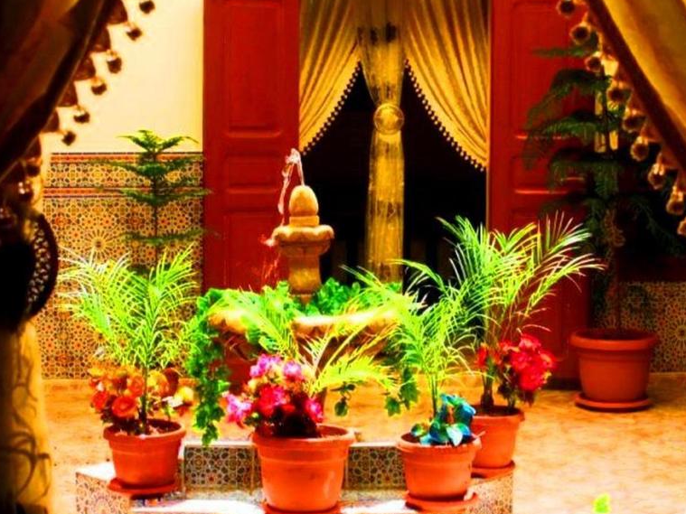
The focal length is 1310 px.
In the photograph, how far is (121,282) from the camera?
13.1 ft

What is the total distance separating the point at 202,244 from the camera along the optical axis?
272 inches

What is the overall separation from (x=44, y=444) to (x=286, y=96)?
4.75 metres

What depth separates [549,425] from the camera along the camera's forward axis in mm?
6205

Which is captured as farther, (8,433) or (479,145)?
(479,145)

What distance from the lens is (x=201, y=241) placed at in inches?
272

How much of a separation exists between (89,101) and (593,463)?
306cm

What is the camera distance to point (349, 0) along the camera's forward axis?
8.19 m

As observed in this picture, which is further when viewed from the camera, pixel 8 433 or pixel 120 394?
pixel 120 394

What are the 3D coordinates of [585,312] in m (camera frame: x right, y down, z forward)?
(1.27, 0.29, 6.89)

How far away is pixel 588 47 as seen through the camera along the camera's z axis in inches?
249

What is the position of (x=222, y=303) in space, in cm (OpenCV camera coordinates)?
(-40, 15, 440)

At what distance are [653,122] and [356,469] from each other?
256 centimetres

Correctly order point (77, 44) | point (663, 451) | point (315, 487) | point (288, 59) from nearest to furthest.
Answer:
point (77, 44), point (315, 487), point (663, 451), point (288, 59)

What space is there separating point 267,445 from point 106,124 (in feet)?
11.3

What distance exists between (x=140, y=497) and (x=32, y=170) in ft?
7.55

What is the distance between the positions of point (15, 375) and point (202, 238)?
15.5 ft

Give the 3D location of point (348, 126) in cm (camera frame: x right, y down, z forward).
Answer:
(4, -92, 929)

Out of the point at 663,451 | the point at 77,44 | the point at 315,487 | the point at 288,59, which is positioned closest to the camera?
the point at 77,44

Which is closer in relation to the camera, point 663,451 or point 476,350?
point 476,350

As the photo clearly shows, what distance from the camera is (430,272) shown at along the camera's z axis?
12.2 ft

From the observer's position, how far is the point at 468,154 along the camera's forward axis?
7903mm

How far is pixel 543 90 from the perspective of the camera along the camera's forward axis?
268 inches
